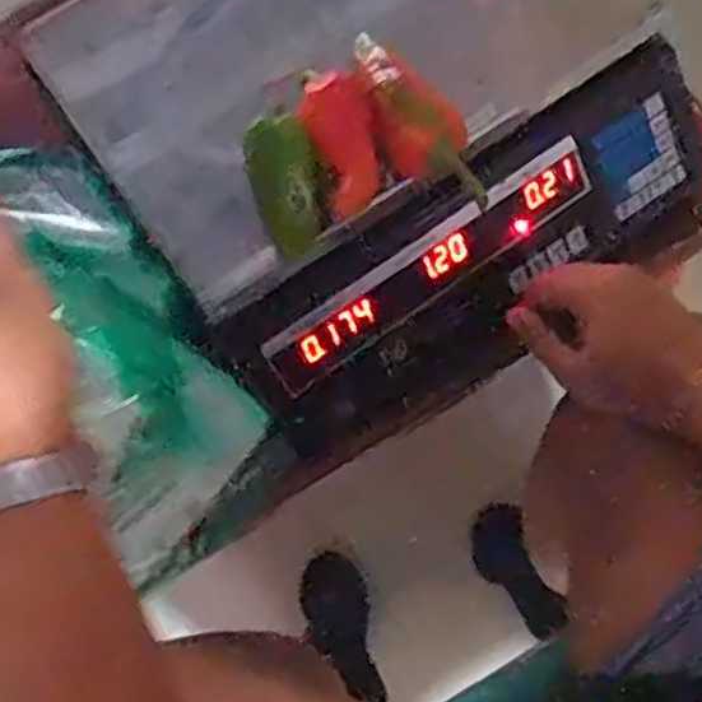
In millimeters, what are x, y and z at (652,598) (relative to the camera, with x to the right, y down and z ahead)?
(167, 136, 477)

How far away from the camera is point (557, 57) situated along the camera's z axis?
568 mm

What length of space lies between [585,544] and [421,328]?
18.0 centimetres

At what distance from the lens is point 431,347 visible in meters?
0.596

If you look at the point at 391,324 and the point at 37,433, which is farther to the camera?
the point at 391,324

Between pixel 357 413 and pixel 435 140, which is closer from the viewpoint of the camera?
pixel 435 140

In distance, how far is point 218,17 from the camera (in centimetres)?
57.1

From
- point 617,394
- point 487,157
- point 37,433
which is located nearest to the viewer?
point 37,433

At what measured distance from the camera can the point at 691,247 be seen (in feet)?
2.021

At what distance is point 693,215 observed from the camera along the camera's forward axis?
61.7 cm

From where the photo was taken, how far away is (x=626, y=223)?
0.594 metres

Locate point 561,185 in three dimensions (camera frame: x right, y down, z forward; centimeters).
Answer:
(13.6, -10.6, 57.5)

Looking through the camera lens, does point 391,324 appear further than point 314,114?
Yes

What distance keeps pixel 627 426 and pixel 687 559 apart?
80 millimetres

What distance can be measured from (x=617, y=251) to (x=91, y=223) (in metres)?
0.350

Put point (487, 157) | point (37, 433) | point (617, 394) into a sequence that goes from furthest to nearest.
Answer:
1. point (487, 157)
2. point (617, 394)
3. point (37, 433)

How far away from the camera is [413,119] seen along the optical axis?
0.502m

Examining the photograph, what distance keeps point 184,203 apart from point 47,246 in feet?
0.410

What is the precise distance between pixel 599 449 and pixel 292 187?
0.746ft

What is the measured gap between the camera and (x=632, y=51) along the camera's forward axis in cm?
55.8

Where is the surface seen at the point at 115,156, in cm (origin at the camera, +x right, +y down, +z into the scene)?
(-13.5, -11.2, 53.6)

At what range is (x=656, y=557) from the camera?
0.479 meters

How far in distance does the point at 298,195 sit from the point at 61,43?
0.170 metres
